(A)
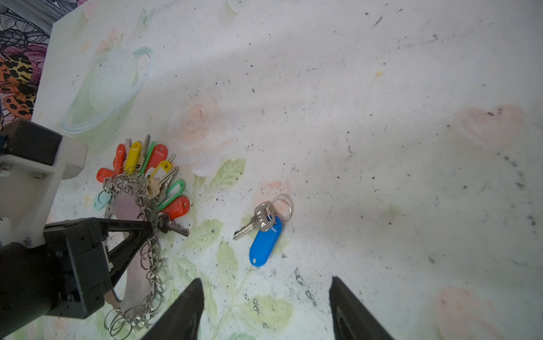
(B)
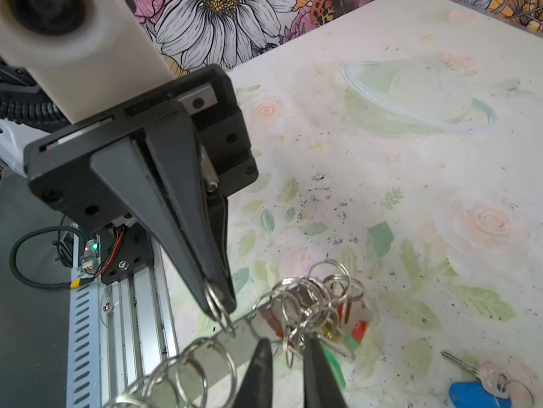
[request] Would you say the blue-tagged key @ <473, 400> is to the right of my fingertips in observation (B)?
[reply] Yes.
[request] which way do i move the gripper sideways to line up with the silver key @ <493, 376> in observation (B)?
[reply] Right.
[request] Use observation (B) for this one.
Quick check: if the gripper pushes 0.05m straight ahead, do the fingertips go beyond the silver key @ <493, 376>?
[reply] No.
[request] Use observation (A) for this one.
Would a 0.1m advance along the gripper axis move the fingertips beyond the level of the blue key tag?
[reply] Yes.
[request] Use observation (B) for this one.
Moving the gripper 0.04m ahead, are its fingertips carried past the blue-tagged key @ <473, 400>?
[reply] No.
